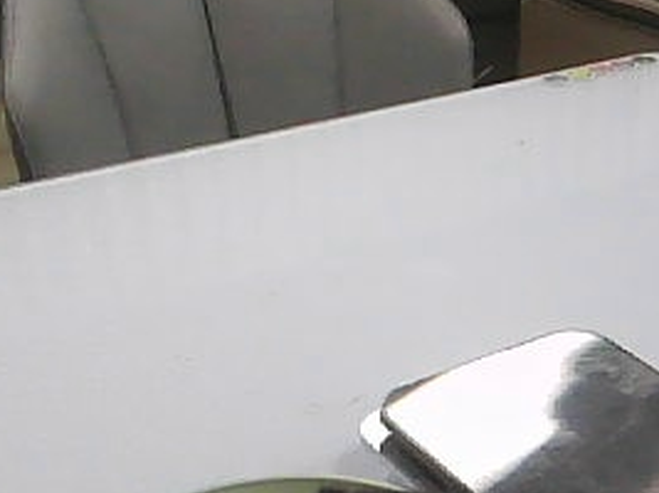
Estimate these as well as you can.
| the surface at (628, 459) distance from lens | 520 mm |
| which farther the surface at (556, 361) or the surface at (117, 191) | The surface at (117, 191) |
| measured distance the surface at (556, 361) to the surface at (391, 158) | 384 mm |
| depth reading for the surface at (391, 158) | 955 mm |
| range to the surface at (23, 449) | 621 mm |
